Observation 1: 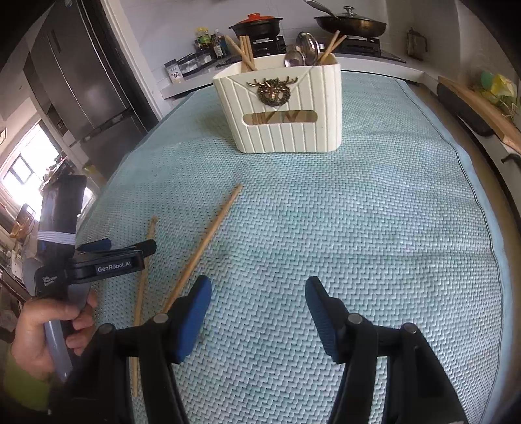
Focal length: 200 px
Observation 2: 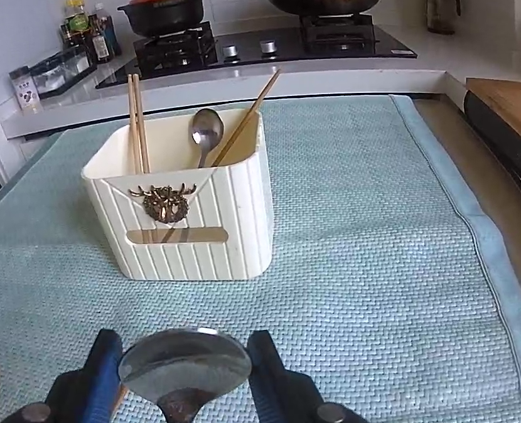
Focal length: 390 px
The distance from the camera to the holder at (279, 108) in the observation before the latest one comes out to 21.3 centimetres.
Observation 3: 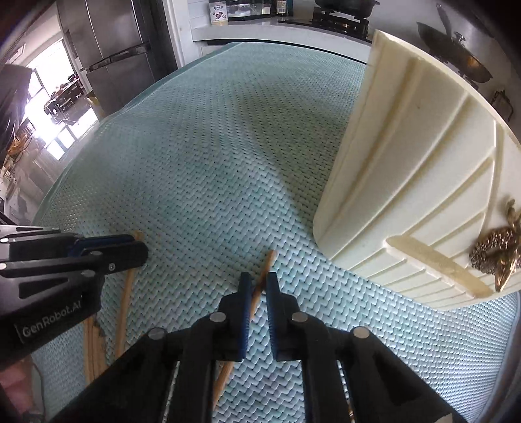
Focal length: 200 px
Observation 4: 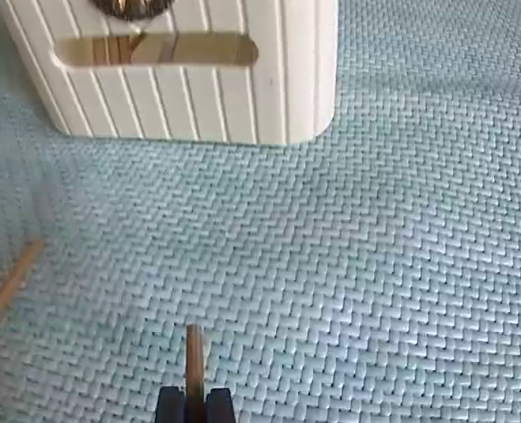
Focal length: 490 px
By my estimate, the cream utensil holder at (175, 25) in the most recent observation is 19.2 centimetres from the camera.
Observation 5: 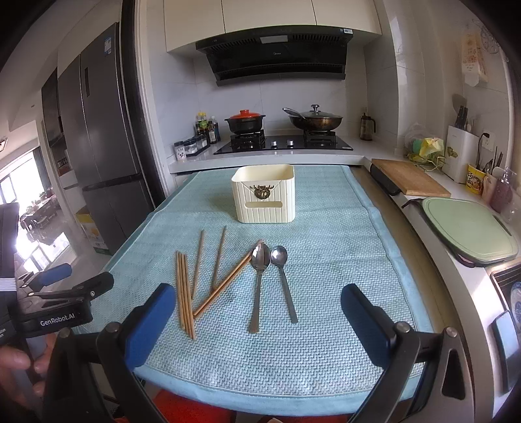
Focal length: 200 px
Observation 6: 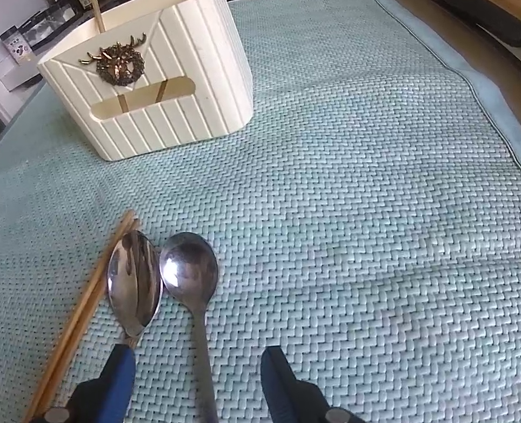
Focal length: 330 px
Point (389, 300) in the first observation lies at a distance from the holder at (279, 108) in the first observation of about 23.9 centimetres.
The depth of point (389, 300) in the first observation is 13.8 centimetres.
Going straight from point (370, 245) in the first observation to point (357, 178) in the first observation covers 9.0 centimetres.
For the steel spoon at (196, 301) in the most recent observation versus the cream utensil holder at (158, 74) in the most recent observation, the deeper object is the cream utensil holder.
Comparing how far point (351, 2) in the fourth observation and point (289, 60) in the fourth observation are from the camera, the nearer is point (289, 60) in the fourth observation.
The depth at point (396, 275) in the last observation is 17.9 centimetres.
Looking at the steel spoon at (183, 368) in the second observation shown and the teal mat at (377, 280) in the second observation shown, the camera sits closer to the steel spoon.
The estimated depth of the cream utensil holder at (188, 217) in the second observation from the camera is 32.9 centimetres.
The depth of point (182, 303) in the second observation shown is 35.5 centimetres.
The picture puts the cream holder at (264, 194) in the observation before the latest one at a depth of 49.8 centimetres.
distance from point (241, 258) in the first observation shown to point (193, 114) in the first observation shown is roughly 46.1 centimetres
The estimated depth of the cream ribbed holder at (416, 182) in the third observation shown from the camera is 4.6 centimetres.
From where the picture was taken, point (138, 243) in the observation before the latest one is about 53.7 centimetres away.
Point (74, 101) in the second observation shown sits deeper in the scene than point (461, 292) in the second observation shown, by 47.2 centimetres.
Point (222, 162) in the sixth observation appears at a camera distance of 26.9 centimetres.
